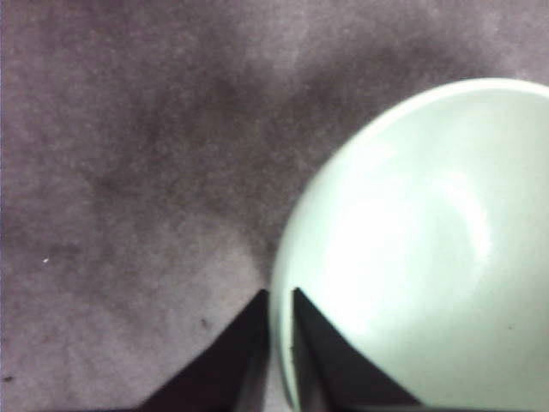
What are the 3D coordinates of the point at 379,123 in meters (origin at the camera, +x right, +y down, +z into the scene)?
(0.027, -0.023, 0.107)

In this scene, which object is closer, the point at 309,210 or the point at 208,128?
the point at 309,210

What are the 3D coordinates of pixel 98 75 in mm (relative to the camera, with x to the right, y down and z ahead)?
(-66, -47, 142)

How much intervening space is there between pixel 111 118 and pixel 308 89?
2.97 inches

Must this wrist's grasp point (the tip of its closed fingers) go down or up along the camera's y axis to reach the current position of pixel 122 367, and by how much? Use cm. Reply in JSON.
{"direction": "down", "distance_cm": 3.4}

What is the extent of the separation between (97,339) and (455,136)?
0.15 m

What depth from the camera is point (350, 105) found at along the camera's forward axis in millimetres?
160

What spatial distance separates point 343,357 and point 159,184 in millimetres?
99

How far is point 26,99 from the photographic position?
0.14 m

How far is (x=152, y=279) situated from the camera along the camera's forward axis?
0.15m

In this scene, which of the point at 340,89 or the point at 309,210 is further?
the point at 340,89

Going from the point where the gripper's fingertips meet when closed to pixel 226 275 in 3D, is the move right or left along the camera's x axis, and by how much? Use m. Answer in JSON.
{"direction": "left", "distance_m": 0.023}

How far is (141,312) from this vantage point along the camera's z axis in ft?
0.50

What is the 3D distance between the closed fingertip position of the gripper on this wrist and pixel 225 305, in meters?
0.04

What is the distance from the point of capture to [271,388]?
0.542 feet

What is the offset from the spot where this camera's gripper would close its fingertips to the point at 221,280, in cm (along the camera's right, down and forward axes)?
(-2.5, 0.0, 3.4)

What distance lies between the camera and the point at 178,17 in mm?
145

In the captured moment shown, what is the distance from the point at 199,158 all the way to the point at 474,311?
0.13 meters

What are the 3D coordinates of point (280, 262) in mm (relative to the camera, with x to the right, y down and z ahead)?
(0, 17, 115)

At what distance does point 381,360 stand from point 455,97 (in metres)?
0.10

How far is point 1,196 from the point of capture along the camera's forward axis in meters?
0.14

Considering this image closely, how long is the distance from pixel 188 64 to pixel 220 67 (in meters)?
0.01

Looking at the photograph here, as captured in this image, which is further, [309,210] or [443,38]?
[443,38]

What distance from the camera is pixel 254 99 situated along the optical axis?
0.15 metres

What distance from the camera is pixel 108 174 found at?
14.6cm
